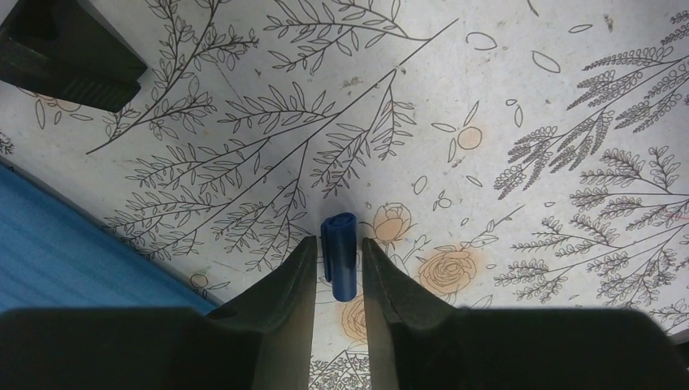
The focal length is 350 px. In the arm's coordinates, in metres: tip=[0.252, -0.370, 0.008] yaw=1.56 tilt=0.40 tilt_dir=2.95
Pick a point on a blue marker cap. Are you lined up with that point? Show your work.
Blue marker cap: at (338, 227)
Going straight down, the gripper lands at: (341, 242)
Error right in the picture ≈ -0.002 m
Error up in the picture ≈ 0.011 m
Picture right, in the arm's axes = (cos(yaw), sin(yaw)) = (cos(1.56), sin(1.56)) = (0.011, 1.000)
Picture up, in the arm's axes = (-sin(yaw), cos(yaw)) = (-1.000, 0.011)
Move = error right · picture right + error up · picture up = -0.002 · (0.011, 1.000) + 0.011 · (-1.000, 0.011) = (-0.011, -0.002) m
New position = tip + move = (0.252, -0.370) + (-0.011, -0.002) = (0.241, -0.372) m
Distance to move = √((-0.011)² + (-0.002)²) = 0.011 m
Lined up (within 0.02 m)? 0.011 < 0.02, so yes
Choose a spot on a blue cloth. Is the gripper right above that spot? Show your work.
Blue cloth: at (67, 267)
Going straight down, the gripper lands at: (341, 242)
Error right in the picture ≈ -0.108 m
Error up in the picture ≈ -0.001 m
Picture right, in the arm's axes = (cos(yaw), sin(yaw)) = (cos(1.56), sin(1.56)) = (0.011, 1.000)
Picture up, in the arm's axes = (-sin(yaw), cos(yaw)) = (-1.000, 0.011)
Move = error right · picture right + error up · picture up = -0.108 · (0.011, 1.000) + (-0.001) · (-1.000, 0.011) = (0.000, -0.108) m
New position = tip + move = (0.252, -0.370) + (0.000, -0.108) = (0.252, -0.478) m
Distance to move = √(0.000² + (-0.108)²) = 0.108 m
Lined up (within 0.02 m)? 0.108 ≥ 0.02, so no
